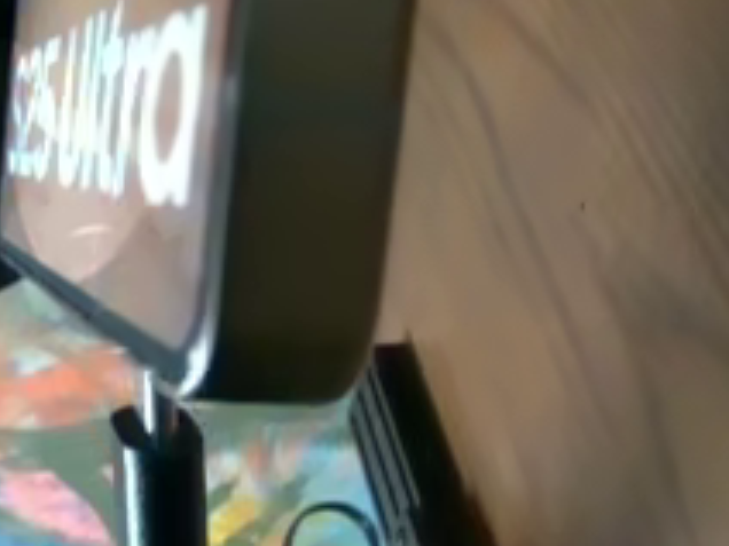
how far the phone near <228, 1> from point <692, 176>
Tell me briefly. Point <692, 176> lies at a distance from the phone near <228, 1> of about 32.7 cm.
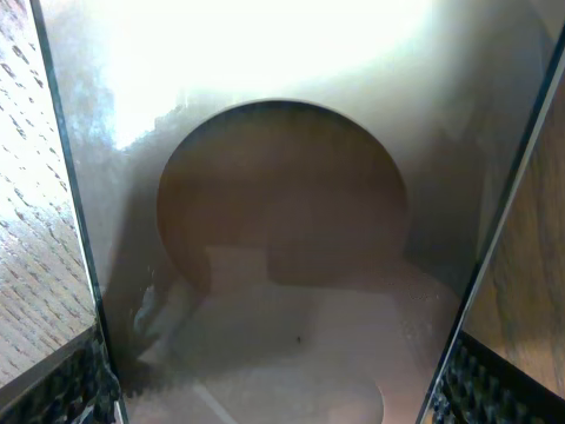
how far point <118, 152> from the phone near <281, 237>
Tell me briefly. The phone near <281, 237> lies at a distance from point <118, 152> of about 3.6 cm.
